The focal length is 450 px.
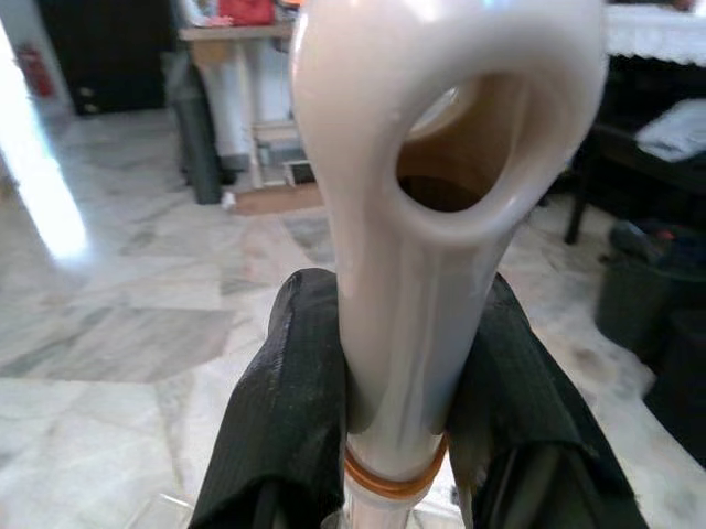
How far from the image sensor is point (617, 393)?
1062 millimetres

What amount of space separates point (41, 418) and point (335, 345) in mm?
1249

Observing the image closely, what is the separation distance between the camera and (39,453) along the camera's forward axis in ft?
3.14

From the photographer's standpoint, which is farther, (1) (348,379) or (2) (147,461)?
(2) (147,461)

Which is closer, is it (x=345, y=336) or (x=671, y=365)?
(x=345, y=336)

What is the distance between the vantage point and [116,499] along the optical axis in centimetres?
87.6

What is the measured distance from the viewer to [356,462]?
0.09m

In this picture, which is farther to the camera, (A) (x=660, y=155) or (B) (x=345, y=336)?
(A) (x=660, y=155)

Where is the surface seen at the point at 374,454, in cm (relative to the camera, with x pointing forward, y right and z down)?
(8.3, 0.3, 3.6)

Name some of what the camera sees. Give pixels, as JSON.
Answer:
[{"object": "brush", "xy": [425, 254]}]

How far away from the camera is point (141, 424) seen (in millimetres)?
1011

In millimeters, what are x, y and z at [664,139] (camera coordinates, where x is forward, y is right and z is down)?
(1178, 801, -322)

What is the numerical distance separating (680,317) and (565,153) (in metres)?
1.09

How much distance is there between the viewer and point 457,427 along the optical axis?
2.98 inches

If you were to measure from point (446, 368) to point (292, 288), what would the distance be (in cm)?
3.3

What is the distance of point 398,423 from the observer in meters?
0.07

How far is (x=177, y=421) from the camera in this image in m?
1.02

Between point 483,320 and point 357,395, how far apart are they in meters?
0.03
